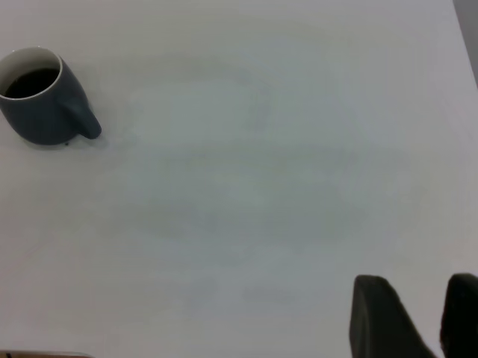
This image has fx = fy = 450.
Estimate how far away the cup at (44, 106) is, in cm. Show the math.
Physical size ≈ 11.2 cm
Edge pixels: (18, 50), (62, 142)
Size in the image = sqrt((62 - 18)^2 + (142 - 50)^2) = 102 px
Depth = focal length * physical size / size in the image = 450 * 11.2 / 102 = 49.4 cm
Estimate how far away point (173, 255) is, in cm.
47.7
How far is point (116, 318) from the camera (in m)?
0.445
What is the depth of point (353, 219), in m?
0.500
